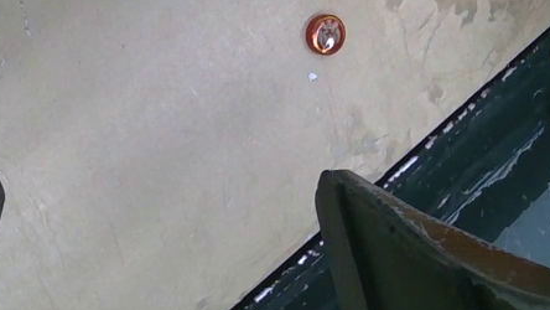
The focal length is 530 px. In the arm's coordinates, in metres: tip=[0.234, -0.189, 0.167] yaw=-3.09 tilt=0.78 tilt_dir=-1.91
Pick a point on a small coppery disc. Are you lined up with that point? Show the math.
Small coppery disc: pixel (326, 34)
Going straight down, the gripper lands at: (83, 104)
Error right in the picture: about 0.152 m
Error up in the picture: about 0.038 m
Picture right, in the arm's axes = (cos(yaw), sin(yaw)) = (cos(-3.09), sin(-3.09)) = (-0.999, -0.052)
Picture up, in the arm's axes = (-sin(yaw), cos(yaw)) = (0.052, -0.999)
Move = error right * picture right + error up * picture up = 0.152 * (-0.999, -0.052) + 0.038 * (0.052, -0.999) = (-0.150, -0.046) m
Goal = tip + move = (0.234, -0.189) + (-0.150, -0.046) = (0.084, -0.235) m
Distance to move = sqrt((-0.150)^2 + (-0.046)^2) = 0.157 m
Lined up (within 0.02 m)? 0.157 >= 0.02, so no
